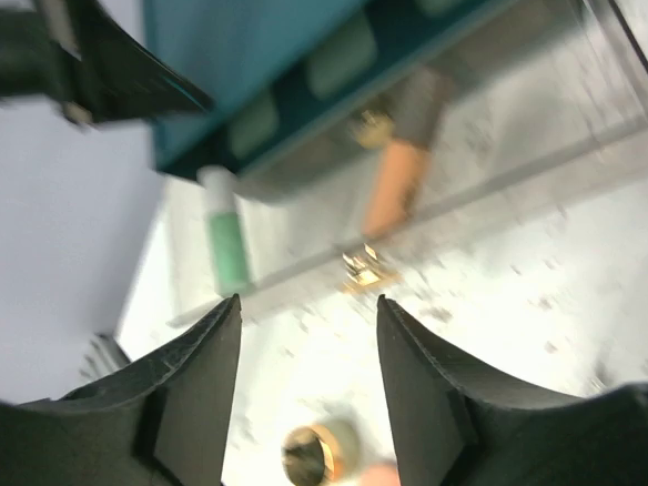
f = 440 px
the point at (406, 279) minus the point at (575, 99) depth	6.5 centimetres.
the point at (87, 260) distance from lens	68.5 centimetres.
depth to the point at (586, 391)	29.0 centimetres.
